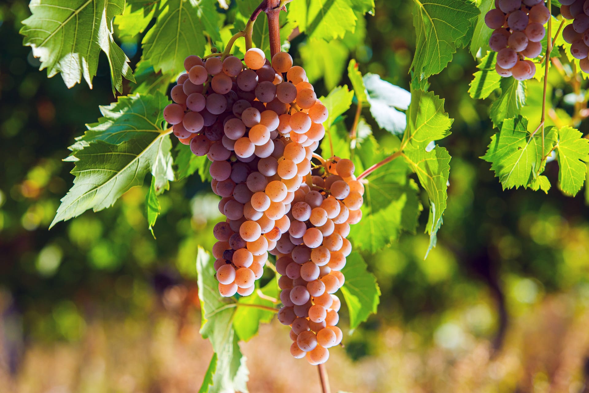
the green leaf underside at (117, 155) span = 14 cm.
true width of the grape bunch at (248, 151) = 10 cm.
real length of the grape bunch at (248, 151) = 17 cm.
